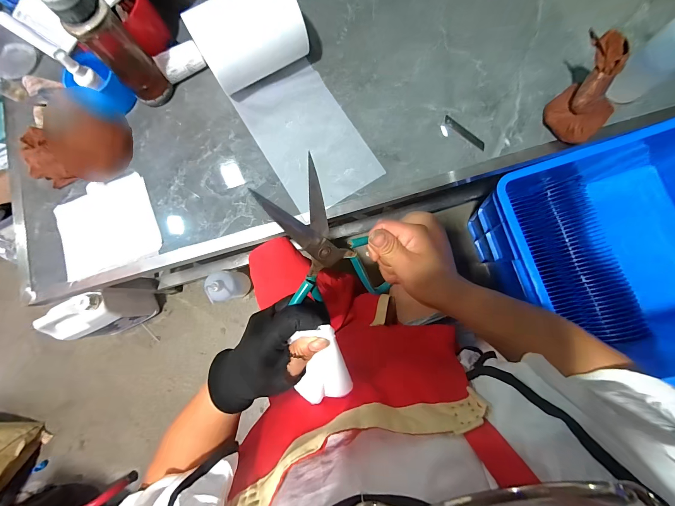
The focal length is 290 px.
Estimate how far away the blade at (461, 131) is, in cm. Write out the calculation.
Edges: (443, 120), (484, 150)
Actual size ≈ 10.5 cm
Size in pixels = √((484 − 443)² + (150 − 120)²) = 51 px
Distance = focal length × actual size ÷ size in pixels = 290 × 10.5 ÷ 51 = 59.7 cm
